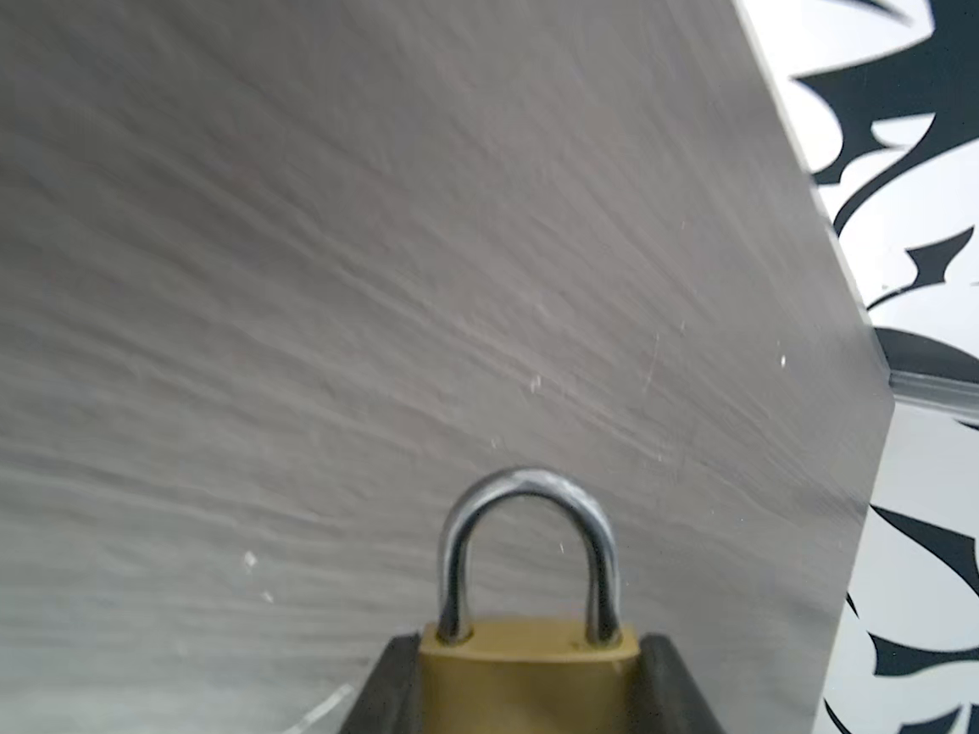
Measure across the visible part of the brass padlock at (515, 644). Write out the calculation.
Physical span ~ 3.4 cm
Opposite edges: (421, 644), (638, 646)
Span in the image = sqrt((638 - 421)**2 + (646 - 644)**2) = 217 px
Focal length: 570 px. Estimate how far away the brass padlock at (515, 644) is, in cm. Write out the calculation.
Depth = focal length * physical span / span in the image = 570 * 3.4 / 217 = 8.9 cm
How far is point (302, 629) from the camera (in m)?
0.168
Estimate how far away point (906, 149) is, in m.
0.405
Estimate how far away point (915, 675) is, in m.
0.657
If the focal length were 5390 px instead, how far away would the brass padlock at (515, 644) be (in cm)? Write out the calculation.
Depth = focal length * physical span / span in the image = 5390 * 3.4 / 217 = 84.5 cm
